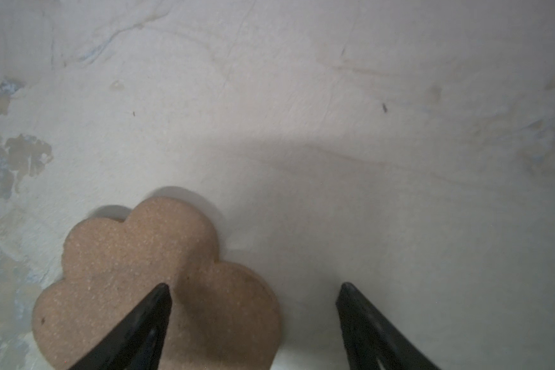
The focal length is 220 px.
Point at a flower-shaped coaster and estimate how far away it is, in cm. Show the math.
Pixel: (137, 252)
Edges: (53, 283), (266, 283)
Size in pixels = 266 - 53 = 213 px
Real size ~ 11.4 cm
Distance = focal length * real size / size in pixels = 220 * 11.4 / 213 = 11.8 cm
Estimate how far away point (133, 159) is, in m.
0.125
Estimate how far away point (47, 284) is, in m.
0.122
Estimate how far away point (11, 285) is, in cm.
12.5
